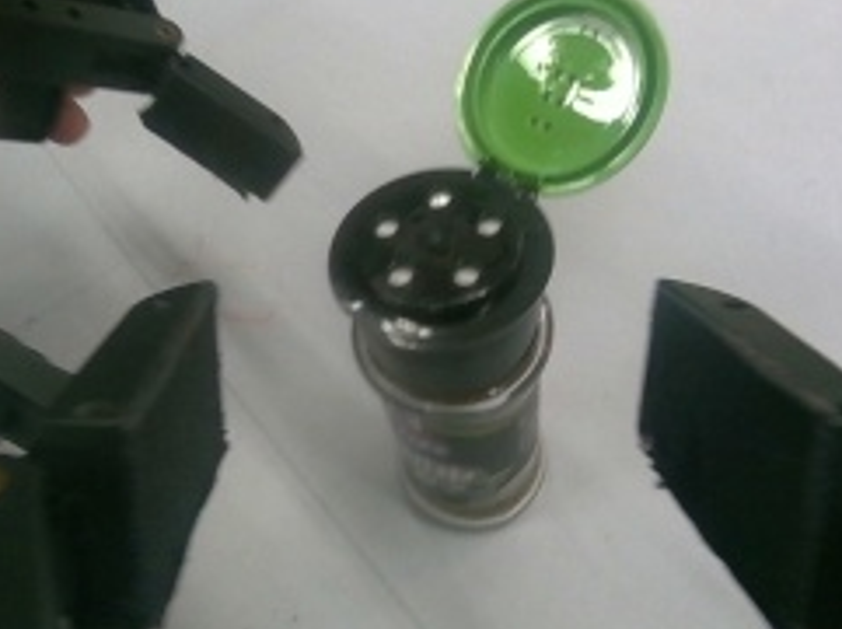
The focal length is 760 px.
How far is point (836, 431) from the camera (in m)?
0.067
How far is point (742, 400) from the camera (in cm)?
8.0
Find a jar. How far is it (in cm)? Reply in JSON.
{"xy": [466, 400], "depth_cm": 15.0}
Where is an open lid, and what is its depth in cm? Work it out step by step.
Location: (564, 85)
Endpoints: (478, 35), (653, 123)
Size in pixels = √((653 − 478)² + (123 − 35)²) = 196 px
Physical size ≈ 3.8 cm
Distance from the camera = focal length × physical size ÷ size in pixels = 760 × 3.8 ÷ 196 = 14.7 cm
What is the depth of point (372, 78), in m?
0.329
